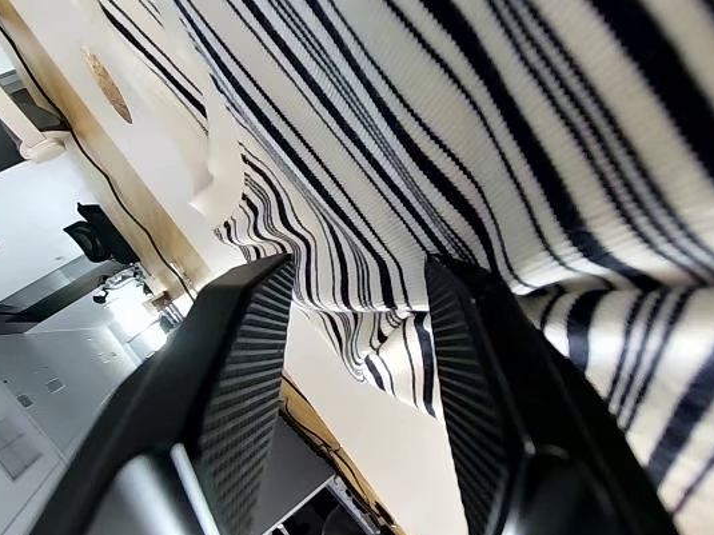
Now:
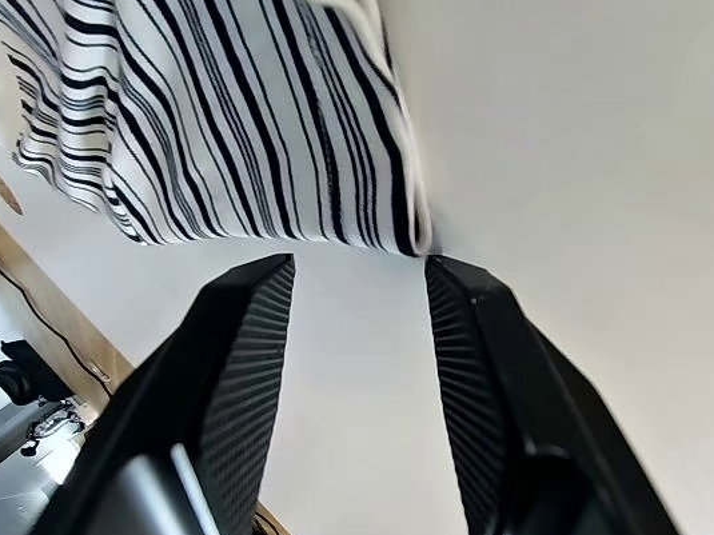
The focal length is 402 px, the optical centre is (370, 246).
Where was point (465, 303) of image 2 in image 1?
on the gripper
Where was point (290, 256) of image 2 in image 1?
on the gripper
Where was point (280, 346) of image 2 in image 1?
on the gripper
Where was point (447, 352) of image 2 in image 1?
on the gripper
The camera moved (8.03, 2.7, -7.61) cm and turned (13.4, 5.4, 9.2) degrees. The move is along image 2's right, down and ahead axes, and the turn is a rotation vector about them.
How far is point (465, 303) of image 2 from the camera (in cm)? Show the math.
In image 1: it moves with the camera, so can't triangulate
Depth by eye ≈ 6.9 cm
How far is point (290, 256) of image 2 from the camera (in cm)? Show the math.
In image 1: it moves with the camera, so can't triangulate
Depth by eye ≈ 8.9 cm
